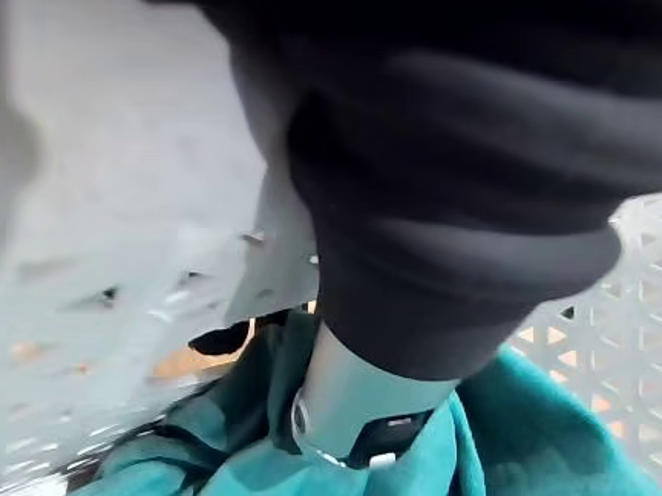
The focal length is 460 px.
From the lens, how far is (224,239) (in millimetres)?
68

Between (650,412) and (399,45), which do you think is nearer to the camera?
(399,45)

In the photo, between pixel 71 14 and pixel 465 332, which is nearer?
pixel 71 14

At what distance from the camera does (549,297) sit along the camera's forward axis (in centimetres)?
6.3

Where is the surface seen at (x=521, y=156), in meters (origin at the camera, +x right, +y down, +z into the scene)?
(0.020, -0.010, 0.050)

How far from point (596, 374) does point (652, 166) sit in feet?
0.56

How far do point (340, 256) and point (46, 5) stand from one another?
44mm

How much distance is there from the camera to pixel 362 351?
0.240 ft

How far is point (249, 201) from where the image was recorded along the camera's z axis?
2.59 inches

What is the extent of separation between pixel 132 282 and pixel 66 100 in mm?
30

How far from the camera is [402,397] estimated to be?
0.257 feet

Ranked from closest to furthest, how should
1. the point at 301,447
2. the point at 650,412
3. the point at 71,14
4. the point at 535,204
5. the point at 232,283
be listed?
the point at 71,14 → the point at 535,204 → the point at 232,283 → the point at 301,447 → the point at 650,412

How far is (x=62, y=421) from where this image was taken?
94 millimetres

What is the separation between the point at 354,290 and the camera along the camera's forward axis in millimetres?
68

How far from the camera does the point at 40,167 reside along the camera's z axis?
4.4cm

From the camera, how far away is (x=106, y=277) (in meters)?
0.06

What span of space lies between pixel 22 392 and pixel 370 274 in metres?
0.06

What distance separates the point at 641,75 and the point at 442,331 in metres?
0.04

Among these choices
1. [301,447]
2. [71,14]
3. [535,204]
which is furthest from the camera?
[301,447]

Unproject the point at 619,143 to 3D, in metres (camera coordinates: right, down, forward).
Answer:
(0.031, -0.011, 0.051)

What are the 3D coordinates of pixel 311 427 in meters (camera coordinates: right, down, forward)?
(-0.004, 0.039, 0.097)

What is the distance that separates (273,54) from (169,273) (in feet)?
0.11

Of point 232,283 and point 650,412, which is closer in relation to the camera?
point 232,283
